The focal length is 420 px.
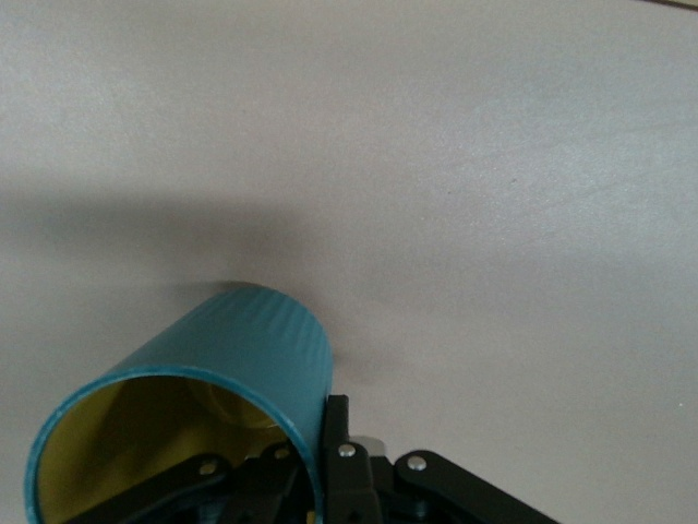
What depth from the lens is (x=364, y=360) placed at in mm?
224

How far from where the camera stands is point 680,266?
218 millimetres

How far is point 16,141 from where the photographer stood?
0.659ft

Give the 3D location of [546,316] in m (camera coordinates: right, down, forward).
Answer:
(0.103, 0.028, 0.222)

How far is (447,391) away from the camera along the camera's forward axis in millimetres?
228

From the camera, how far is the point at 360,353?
0.222 meters

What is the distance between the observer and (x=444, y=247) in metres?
0.215

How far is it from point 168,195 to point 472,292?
16.0 centimetres

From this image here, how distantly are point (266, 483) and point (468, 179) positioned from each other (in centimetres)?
16.3

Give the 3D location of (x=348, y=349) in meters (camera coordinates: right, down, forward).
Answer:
(-0.002, 0.045, 0.221)

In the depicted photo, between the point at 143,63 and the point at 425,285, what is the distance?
0.173 metres

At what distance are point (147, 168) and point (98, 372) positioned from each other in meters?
0.111

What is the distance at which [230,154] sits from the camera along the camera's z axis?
0.663 ft

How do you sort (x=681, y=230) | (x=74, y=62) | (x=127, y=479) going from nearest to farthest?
(x=127, y=479)
(x=74, y=62)
(x=681, y=230)

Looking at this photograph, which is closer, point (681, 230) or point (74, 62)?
point (74, 62)

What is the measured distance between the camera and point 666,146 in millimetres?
208

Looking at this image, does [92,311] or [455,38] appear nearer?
[455,38]
